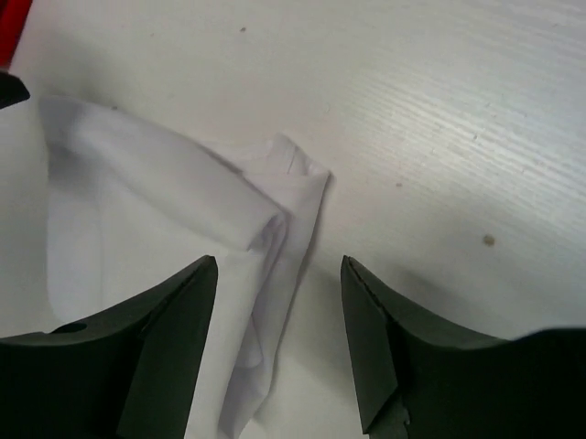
- How much further along its pointing direction must the tool tip go to reach the level of the white cloth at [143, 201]?
[A] 0.184 m
[B] 0.090 m
[C] 0.768 m
[D] 0.376 m
- B
- How far left or right should I steer the arm to line up with the white cloth?
[A] left 0.100 m
[B] right 0.100 m
- A
